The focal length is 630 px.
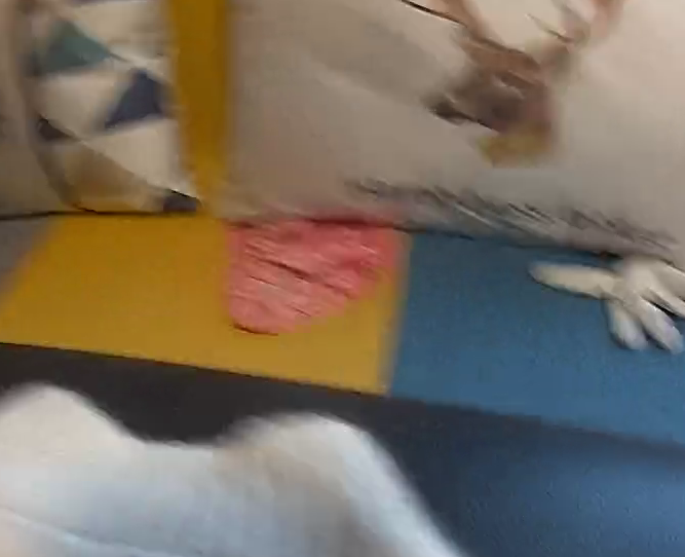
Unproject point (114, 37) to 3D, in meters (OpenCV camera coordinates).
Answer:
(-0.199, -0.236, 0.536)

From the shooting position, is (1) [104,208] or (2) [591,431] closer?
(2) [591,431]

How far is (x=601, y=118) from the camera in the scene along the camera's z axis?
462mm

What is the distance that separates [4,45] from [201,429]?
1.740 ft

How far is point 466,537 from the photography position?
16.2 cm

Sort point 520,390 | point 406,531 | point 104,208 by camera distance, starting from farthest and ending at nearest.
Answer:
point 104,208
point 520,390
point 406,531

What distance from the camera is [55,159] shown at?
1.939 ft

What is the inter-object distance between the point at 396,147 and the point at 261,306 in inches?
6.70

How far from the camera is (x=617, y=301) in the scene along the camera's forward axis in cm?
48.6

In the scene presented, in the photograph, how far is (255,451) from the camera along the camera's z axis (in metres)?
0.160

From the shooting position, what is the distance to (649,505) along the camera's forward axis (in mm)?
166

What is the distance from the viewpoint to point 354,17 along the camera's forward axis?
0.482 m

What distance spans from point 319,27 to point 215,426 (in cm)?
39.5

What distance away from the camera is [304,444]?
15.8cm

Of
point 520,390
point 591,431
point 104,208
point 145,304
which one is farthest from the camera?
point 104,208

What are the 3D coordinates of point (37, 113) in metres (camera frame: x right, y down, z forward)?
(-0.289, -0.180, 0.563)

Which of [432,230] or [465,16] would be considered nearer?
[465,16]

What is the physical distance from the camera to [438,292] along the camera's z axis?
509mm

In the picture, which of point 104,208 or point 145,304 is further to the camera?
point 104,208

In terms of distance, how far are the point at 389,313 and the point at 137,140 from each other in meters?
0.296

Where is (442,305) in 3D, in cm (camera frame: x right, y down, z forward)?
(7.8, 2.0, 49.6)

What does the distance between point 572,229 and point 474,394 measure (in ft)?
0.593

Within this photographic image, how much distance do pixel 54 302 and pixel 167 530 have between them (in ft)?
1.494
